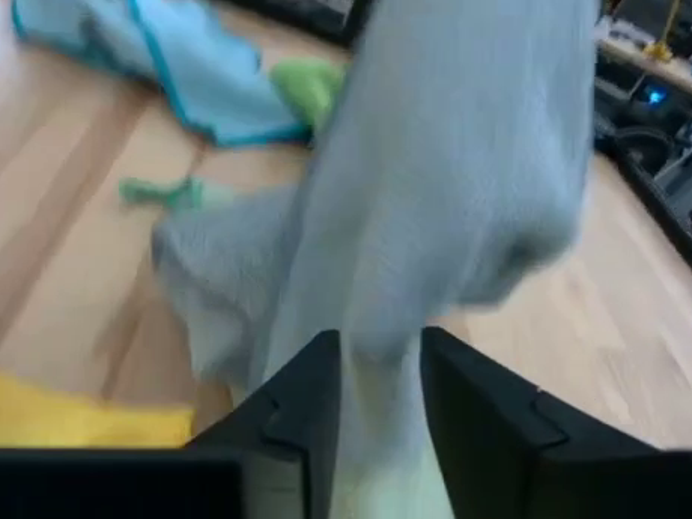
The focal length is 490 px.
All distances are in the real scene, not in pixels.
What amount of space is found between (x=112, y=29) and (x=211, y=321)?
246mm

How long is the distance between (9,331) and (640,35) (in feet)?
9.21

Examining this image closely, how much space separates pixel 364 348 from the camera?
113mm

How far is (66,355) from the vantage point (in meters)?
0.20

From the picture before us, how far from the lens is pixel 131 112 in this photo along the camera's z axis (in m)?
0.33

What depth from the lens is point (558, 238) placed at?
11.1cm

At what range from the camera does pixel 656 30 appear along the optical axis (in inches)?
94.60

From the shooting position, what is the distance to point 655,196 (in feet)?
1.92

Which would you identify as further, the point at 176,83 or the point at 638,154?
the point at 638,154

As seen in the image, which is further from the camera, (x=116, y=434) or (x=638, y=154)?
(x=638, y=154)

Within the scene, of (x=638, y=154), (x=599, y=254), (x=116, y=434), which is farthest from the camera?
(x=638, y=154)

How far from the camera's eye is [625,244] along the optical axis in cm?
49.3

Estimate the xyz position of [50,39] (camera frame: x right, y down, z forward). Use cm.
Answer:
(-21.4, -15.9, 34.4)

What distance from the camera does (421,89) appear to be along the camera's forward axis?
110 millimetres

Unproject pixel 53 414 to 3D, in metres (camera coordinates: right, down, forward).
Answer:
(-0.106, 0.056, 0.171)

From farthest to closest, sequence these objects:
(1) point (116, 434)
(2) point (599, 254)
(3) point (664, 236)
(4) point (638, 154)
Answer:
(4) point (638, 154)
(3) point (664, 236)
(2) point (599, 254)
(1) point (116, 434)

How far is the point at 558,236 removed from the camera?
11.1cm

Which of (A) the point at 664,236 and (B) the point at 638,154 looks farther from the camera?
(B) the point at 638,154

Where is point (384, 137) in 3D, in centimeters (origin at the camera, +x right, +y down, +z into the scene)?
(0.9, -2.8, 11.4)

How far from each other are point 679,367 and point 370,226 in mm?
367

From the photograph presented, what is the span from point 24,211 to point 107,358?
0.318 feet

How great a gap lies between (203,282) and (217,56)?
0.22 metres

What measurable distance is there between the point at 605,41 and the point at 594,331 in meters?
2.18
